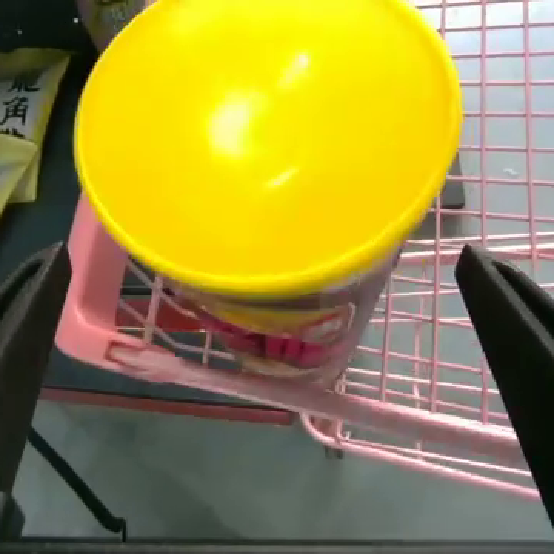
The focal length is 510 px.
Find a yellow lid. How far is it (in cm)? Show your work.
Pixel: (266, 130)
Opposite edges: (76, 148), (456, 148)
Apparent size = 456 - 76 = 380 px
Actual size: about 6.6 cm
Distance = focal length * actual size / apparent size = 510 * 6.6 / 380 = 8.9 cm
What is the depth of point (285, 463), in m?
0.834
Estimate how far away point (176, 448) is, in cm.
89.4
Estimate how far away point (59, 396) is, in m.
0.916
